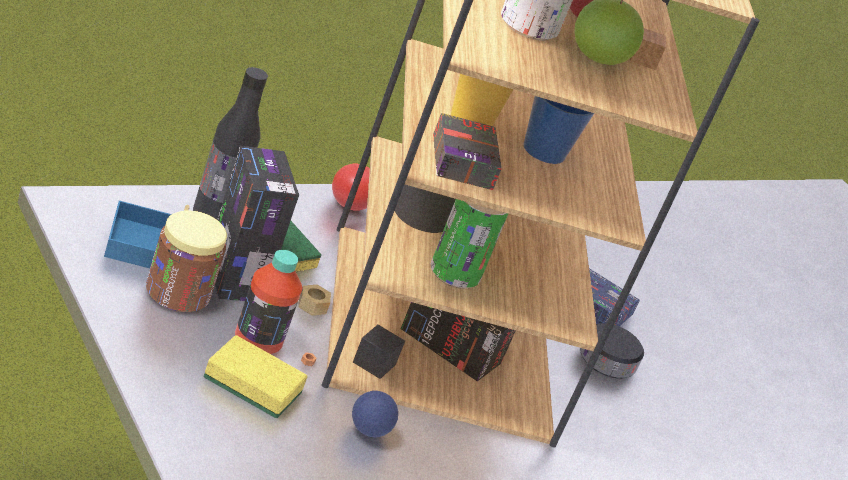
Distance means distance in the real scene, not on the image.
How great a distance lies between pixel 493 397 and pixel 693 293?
51.9 cm

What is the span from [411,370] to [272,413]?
230 millimetres

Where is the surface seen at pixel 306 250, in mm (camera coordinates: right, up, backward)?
(-160, -14, -2344)

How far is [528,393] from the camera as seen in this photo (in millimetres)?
2268

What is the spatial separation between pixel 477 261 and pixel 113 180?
1.61m

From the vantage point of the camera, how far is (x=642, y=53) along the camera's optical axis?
2.06 m

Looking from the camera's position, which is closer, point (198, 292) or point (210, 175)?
point (198, 292)

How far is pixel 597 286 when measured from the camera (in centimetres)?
249.8

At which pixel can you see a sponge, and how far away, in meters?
[255,376], 2.081 meters

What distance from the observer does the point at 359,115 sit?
4.09 meters

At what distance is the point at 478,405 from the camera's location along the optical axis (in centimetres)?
221.2

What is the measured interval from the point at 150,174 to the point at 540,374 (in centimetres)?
151.6

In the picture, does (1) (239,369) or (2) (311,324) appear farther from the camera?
(2) (311,324)

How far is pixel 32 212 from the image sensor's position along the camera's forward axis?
226.5cm

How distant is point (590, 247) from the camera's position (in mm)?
2640

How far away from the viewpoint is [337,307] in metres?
2.29

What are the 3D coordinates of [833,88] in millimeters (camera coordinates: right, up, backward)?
(1222, 452, -5135)

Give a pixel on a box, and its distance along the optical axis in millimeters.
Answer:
(254, 217), 2168 millimeters
